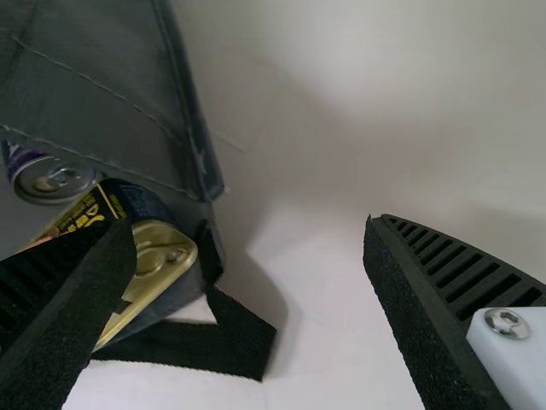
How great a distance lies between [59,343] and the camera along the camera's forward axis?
0.071m

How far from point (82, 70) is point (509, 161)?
161 mm

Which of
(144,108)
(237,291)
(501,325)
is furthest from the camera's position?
(237,291)

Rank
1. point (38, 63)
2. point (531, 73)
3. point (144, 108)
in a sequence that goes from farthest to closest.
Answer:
point (531, 73) → point (144, 108) → point (38, 63)

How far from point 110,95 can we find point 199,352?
0.148 metres

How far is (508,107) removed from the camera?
0.142 m

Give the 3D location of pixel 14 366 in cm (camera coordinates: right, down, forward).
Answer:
(-4.7, 2.9, 6.0)

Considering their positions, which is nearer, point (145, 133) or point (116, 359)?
point (145, 133)

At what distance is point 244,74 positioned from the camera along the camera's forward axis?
0.210 m

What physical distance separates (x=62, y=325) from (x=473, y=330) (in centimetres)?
8.4

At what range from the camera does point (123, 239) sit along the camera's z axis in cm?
10.7

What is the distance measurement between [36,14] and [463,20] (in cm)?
17.1

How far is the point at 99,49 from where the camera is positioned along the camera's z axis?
10.4 centimetres

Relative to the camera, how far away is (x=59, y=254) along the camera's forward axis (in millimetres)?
89

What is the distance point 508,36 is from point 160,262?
203 mm

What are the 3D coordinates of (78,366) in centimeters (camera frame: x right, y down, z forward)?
(-4.6, 3.8, 7.9)

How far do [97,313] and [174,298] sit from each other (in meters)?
0.119

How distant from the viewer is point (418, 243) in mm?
95

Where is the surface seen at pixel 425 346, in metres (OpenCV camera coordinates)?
(0.033, 0.031, 0.072)

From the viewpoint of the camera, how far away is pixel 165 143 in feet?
0.358

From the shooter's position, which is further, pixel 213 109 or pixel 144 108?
pixel 213 109

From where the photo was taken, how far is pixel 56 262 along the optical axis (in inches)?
3.38
